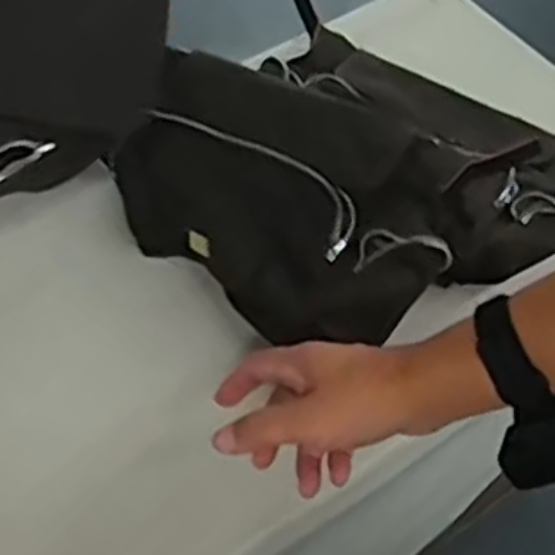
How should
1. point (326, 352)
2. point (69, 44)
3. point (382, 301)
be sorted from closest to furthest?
point (326, 352) < point (69, 44) < point (382, 301)

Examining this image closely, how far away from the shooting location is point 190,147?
30.36 inches

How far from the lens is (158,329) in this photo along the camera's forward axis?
2.613 ft

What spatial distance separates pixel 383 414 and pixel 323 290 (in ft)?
0.585

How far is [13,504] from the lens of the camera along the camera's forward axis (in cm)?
74.5

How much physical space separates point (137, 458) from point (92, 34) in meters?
0.330

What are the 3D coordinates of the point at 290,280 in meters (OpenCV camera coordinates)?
(0.011, 0.001, 0.723)

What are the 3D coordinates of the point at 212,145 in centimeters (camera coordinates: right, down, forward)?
(-5.2, -11.0, 77.1)

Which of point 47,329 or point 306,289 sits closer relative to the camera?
point 306,289

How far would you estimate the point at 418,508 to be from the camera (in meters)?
0.828

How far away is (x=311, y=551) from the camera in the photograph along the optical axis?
0.828 m

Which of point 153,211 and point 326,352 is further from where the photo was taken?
point 153,211

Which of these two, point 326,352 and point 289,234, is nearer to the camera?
point 326,352

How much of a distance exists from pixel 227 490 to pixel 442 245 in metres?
0.258

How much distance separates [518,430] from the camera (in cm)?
53.7

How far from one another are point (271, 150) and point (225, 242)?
0.271 feet

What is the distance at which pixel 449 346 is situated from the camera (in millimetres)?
532

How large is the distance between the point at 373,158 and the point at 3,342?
33.7 cm

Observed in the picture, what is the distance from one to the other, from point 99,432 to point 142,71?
0.287 meters

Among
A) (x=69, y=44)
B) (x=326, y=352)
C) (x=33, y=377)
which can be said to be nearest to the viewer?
(x=326, y=352)

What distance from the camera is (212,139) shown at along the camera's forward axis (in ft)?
2.535

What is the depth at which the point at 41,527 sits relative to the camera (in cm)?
74.2

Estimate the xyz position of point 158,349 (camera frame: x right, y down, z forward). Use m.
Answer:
(-0.095, 0.057, 0.792)
